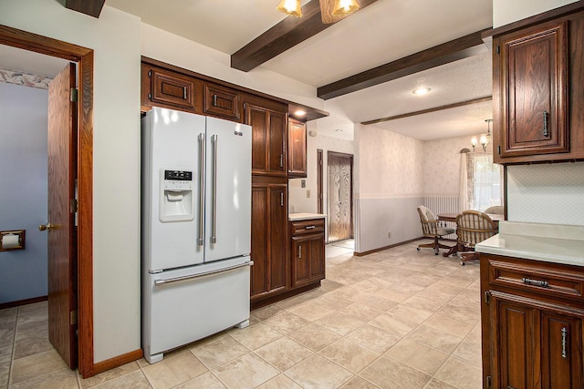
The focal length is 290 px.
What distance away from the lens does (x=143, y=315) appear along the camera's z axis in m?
2.10

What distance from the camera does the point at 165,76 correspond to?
2.29 metres

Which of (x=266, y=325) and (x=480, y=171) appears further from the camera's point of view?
(x=480, y=171)

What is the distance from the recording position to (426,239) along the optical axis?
7160mm

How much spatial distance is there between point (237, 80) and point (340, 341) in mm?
2571

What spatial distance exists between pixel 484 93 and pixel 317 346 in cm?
383

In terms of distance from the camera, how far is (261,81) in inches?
123

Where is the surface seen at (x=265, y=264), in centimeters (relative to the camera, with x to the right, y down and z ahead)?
(-27, 72, 295)

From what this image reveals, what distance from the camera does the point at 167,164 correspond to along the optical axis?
2051 millimetres

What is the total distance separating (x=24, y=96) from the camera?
10.1 ft

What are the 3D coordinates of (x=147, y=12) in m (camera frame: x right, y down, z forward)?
(-1.08, -1.37, 2.16)

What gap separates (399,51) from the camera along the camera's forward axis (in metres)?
2.81

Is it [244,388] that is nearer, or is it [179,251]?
[244,388]

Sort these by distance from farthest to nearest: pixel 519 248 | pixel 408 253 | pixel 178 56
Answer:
pixel 408 253 > pixel 178 56 > pixel 519 248

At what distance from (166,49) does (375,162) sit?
4.30m

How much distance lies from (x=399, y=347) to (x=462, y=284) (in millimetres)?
2028

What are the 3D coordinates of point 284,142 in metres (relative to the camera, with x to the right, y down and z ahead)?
(-0.08, -0.57, 3.16)

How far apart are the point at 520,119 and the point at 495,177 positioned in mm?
5486

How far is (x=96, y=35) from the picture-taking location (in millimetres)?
1939

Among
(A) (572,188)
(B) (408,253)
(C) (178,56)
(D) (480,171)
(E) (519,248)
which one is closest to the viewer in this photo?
(E) (519,248)

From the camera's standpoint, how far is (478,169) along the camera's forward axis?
21.5ft

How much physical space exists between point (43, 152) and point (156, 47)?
6.44 ft
